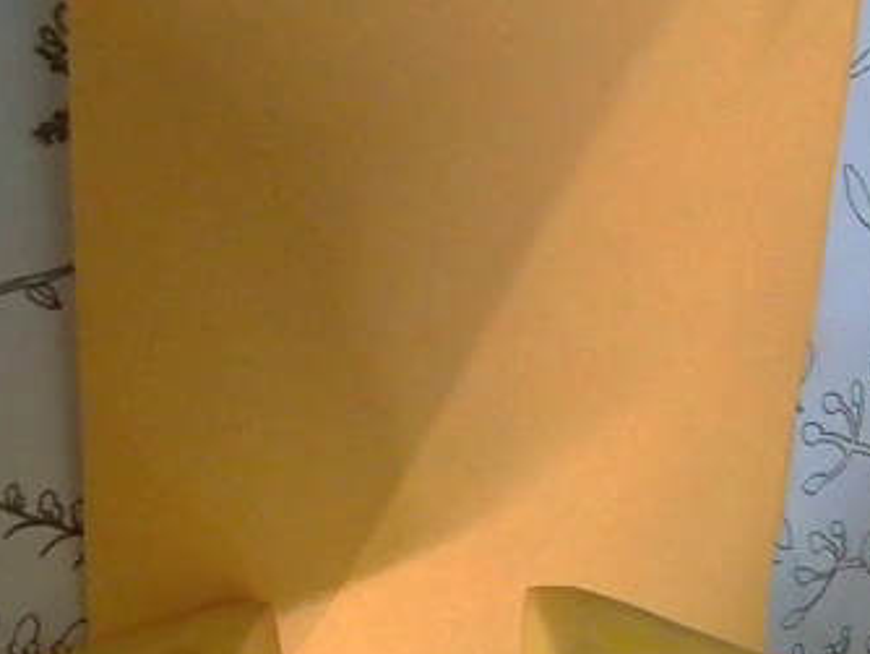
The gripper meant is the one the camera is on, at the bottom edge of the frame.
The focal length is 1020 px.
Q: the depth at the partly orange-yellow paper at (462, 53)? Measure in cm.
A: 8.9
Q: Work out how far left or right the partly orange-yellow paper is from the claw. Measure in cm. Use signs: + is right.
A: +0.6
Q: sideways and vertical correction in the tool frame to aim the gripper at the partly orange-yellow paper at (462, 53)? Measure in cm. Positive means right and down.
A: +0.6, -5.0
